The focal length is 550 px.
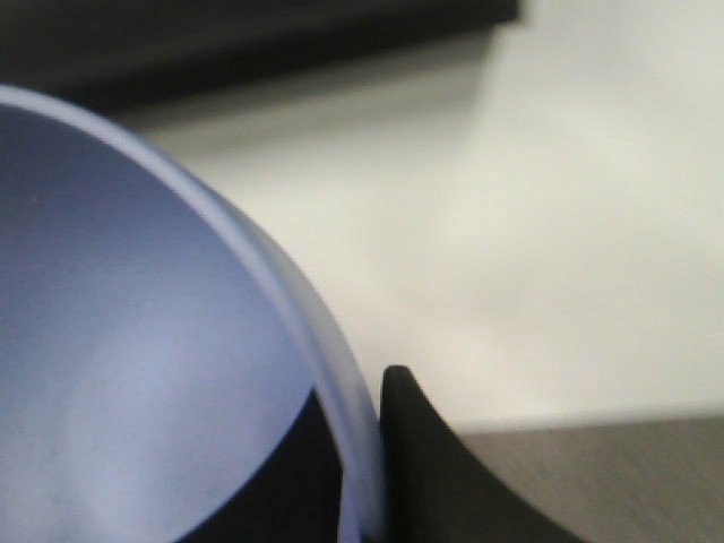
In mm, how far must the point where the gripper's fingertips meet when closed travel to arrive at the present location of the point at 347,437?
29

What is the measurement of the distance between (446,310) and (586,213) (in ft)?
0.365

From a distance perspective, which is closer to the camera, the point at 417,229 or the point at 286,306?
the point at 286,306

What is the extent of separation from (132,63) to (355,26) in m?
0.100

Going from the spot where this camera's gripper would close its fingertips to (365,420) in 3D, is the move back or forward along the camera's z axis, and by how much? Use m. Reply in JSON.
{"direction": "back", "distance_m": 0.020}

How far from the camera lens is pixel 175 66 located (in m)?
0.245

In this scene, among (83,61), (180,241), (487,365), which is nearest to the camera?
(180,241)

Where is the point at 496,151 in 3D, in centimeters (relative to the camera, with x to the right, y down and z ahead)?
(7.7, -6.5, 32.9)

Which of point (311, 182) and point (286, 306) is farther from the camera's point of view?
point (311, 182)

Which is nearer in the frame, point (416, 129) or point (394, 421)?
point (394, 421)

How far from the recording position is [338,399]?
9.7cm

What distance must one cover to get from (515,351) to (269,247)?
1.044 feet

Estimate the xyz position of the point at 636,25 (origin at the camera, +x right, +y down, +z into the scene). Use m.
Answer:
(0.141, -0.122, 0.292)

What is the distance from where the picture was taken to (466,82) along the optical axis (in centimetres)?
30.7

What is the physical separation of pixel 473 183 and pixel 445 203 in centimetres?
2.1

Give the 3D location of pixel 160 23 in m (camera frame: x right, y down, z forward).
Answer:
(-0.088, -0.101, 0.240)

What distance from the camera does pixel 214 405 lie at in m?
0.145

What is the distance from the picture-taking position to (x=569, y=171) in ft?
1.112

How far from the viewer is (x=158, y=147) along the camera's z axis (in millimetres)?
329

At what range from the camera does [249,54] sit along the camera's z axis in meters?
0.243

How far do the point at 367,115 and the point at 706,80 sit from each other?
188 millimetres

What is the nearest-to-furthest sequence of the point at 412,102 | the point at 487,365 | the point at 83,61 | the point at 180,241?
1. the point at 180,241
2. the point at 83,61
3. the point at 412,102
4. the point at 487,365

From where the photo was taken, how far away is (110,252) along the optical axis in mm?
144

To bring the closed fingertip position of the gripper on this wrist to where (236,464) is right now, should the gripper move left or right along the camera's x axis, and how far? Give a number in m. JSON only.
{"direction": "left", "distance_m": 0.034}

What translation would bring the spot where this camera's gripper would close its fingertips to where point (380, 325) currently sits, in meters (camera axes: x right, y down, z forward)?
(0.010, 0.015, 0.281)

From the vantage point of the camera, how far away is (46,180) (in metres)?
0.126

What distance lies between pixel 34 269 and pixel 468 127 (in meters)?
0.242
